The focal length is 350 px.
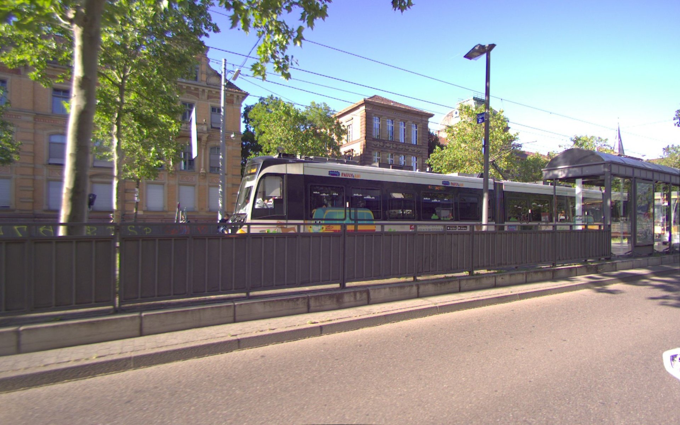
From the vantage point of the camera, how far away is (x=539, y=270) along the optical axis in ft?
25.0

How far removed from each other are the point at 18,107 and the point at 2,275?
123 ft

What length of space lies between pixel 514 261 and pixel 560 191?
54.7 feet

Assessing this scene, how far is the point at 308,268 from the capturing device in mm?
4929

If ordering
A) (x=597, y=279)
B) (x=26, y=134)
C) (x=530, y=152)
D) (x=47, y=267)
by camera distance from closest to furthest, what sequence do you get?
(x=47, y=267), (x=597, y=279), (x=26, y=134), (x=530, y=152)

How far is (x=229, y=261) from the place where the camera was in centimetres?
433

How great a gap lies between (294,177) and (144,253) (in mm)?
8579

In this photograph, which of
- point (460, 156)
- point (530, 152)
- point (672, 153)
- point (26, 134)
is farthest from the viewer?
point (672, 153)

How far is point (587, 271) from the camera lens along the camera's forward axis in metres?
8.49

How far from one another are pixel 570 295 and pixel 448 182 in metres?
9.99

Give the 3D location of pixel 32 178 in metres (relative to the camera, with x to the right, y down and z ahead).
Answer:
(-27.09, -3.07, 30.49)

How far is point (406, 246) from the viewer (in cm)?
584

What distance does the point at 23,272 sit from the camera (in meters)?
3.37

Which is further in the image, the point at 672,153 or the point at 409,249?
the point at 672,153

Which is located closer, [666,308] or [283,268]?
[283,268]

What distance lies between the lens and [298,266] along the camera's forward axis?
4.86m

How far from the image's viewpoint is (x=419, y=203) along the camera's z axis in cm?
1503

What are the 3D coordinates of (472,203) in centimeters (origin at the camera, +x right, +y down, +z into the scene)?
(746, -66, 1995)

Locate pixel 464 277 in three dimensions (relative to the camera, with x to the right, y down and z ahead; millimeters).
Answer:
(2225, 1091, 6372)

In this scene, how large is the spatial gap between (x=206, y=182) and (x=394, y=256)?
33.8m

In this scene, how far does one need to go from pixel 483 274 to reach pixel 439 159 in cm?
3614

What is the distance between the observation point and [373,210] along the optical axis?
1380 centimetres

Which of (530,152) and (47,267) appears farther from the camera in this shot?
(530,152)
